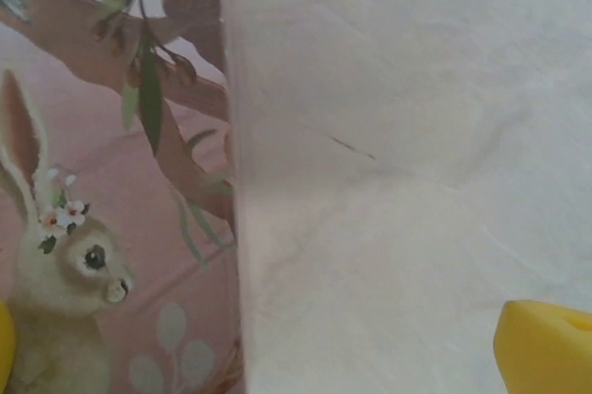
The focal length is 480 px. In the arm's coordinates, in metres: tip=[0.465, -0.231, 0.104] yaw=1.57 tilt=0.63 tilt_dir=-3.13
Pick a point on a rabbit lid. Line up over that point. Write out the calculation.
Rabbit lid: pixel (50, 96)
Spot straight below the gripper: (255, 327)
Error right in the picture: about -0.040 m
Error up in the picture: about 0.046 m
Picture right, in the arm's axes = (cos(yaw), sin(yaw)) = (cos(1.57), sin(1.57)) = (0.001, 1.000)
Picture up, in the arm's axes = (-sin(yaw), cos(yaw)) = (-1.000, 0.001)
Move = error right * picture right + error up * picture up = -0.040 * (0.001, 1.000) + 0.046 * (-1.000, 0.001) = (-0.046, -0.040) m
New position = tip + move = (0.465, -0.231) + (-0.046, -0.040) = (0.419, -0.271) m
Length of the move = sqrt((-0.046)^2 + (-0.040)^2) = 0.061 m
Lined up before the move (within 0.02 m)? 0.061 >= 0.02, so no
